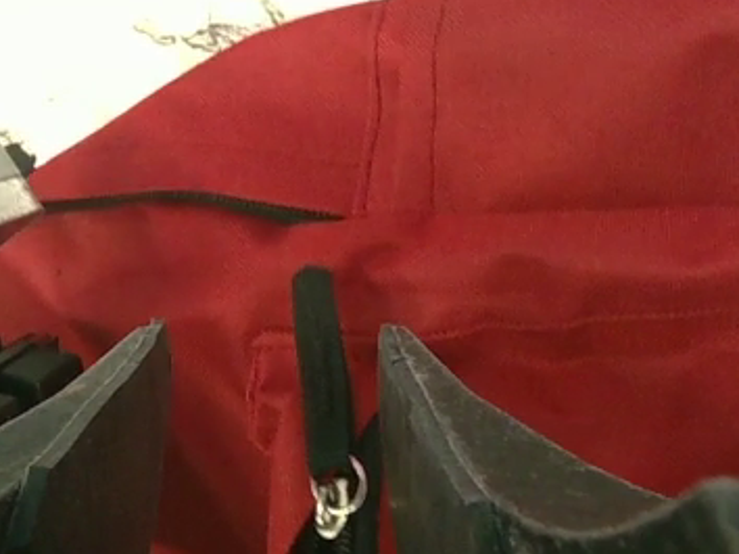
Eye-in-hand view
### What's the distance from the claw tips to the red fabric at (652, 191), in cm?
9.0

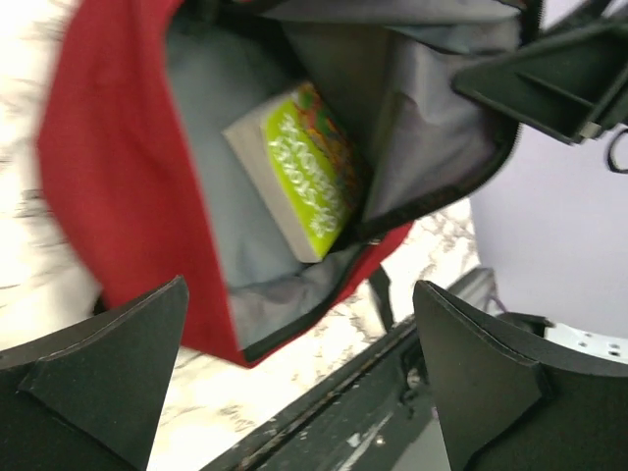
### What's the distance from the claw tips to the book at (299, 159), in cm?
18.6

